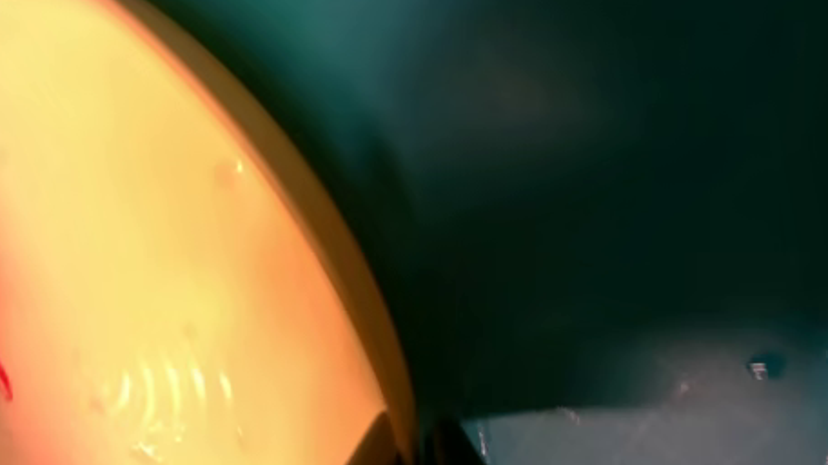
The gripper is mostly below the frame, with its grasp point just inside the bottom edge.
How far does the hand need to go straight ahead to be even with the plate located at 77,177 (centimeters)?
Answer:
3.4 cm
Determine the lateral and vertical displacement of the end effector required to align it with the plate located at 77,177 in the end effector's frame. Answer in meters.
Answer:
left 0.065 m; up 0.033 m
